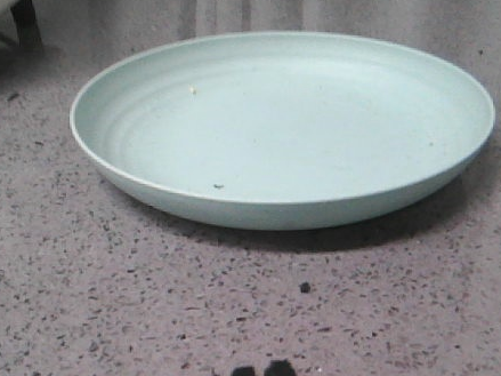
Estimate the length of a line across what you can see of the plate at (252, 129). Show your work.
Real size ≈ 18.4 cm
Edge pixels: (72, 130), (491, 130)
Size in the image = 491 − 72 = 419 px
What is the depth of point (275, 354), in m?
0.179
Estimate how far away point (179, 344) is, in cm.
18.2
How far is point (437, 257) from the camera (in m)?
0.217
